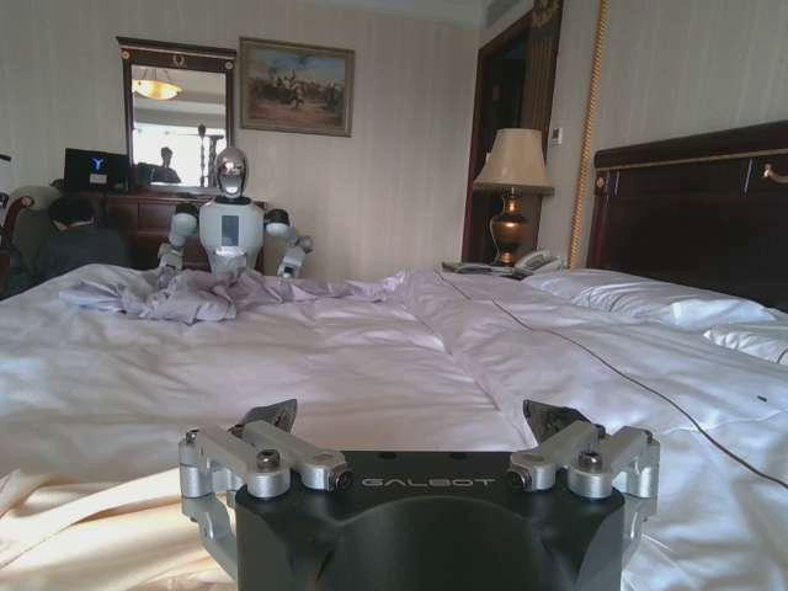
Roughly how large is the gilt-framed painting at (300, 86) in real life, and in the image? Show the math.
True span: about 78.8 cm
Opposite edges: (242, 82), (352, 91)
Span in the image = sqrt((352 - 242)^2 + (91 - 82)^2) = 110 px
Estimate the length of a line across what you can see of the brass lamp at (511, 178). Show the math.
True span: about 59.3 cm
Opposite edges: (502, 129), (524, 239)
Span in the image = sqrt((524 - 502)^2 + (239 - 129)^2) = 112 px
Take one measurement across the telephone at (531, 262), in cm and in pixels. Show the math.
True span: about 23.1 cm
Opposite edges: (513, 265), (561, 258)
Span in the image = sqrt((561 - 513)^2 + (265 - 258)^2) = 49 px
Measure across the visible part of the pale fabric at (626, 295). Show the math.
True span: about 75.1 cm
Opposite edges: (532, 276), (749, 321)
Span in the image = sqrt((749 - 532)^2 + (321 - 276)^2) = 222 px
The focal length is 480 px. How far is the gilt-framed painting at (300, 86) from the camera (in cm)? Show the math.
Depth = focal length * true span / span in the image = 480 * 78.8 / 110 = 343.9 cm
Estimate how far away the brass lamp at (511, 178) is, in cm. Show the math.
Depth = focal length * true span / span in the image = 480 * 59.3 / 112 = 254.1 cm
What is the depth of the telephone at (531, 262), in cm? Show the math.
Depth = focal length * true span / span in the image = 480 * 23.1 / 49 = 226.3 cm
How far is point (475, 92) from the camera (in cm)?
372.0
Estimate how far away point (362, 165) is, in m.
3.69
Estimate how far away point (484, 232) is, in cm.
386.4
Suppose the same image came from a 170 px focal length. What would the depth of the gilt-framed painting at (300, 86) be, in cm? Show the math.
Depth = focal length * true span / span in the image = 170 * 78.8 / 110 = 121.8 cm
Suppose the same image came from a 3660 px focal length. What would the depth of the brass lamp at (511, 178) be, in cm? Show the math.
Depth = focal length * true span / span in the image = 3660 * 59.3 / 112 = 1937.8 cm
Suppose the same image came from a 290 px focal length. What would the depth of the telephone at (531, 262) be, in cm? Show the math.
Depth = focal length * true span / span in the image = 290 * 23.1 / 49 = 136.7 cm
